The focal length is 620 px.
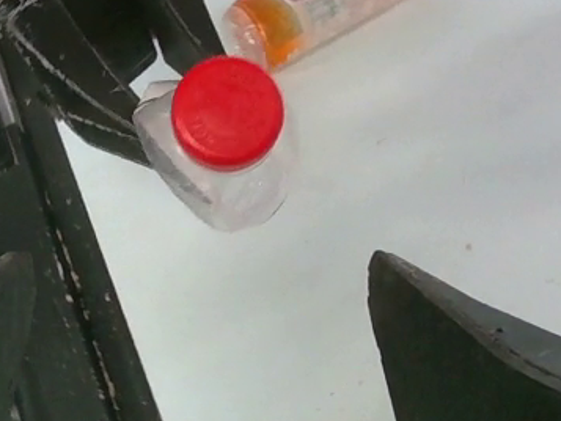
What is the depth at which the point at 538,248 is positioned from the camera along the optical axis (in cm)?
46.0

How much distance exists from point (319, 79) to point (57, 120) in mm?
231

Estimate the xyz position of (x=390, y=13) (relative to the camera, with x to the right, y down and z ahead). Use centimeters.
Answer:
(9.5, -17.3, 54.9)

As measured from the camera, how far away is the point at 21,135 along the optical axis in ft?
1.679

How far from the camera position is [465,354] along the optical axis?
96 mm

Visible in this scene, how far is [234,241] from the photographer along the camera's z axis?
1.544 ft

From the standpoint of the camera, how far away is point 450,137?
1.634 feet

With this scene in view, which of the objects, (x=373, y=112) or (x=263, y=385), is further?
(x=373, y=112)

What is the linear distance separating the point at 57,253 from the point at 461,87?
35.1cm

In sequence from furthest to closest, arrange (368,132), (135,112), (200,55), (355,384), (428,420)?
1. (368,132)
2. (355,384)
3. (200,55)
4. (135,112)
5. (428,420)

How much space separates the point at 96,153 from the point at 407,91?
0.263 meters

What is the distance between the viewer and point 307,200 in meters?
0.482

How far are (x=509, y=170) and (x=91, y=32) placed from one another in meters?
0.340

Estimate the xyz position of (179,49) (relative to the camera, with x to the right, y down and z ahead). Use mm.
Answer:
(-47, -76, 283)

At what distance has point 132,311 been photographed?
45.2 cm

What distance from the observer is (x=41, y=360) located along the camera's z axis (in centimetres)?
43.5

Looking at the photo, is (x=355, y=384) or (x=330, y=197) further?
(x=330, y=197)

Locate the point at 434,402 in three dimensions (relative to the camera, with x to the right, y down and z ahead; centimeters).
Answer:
(2.6, 3.3, 10.9)

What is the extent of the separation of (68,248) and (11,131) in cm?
12.6

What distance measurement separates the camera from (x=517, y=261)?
0.457 m

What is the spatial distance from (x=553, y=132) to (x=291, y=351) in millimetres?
263

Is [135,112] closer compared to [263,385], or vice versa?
[135,112]

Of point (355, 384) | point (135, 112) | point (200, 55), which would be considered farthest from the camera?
point (355, 384)
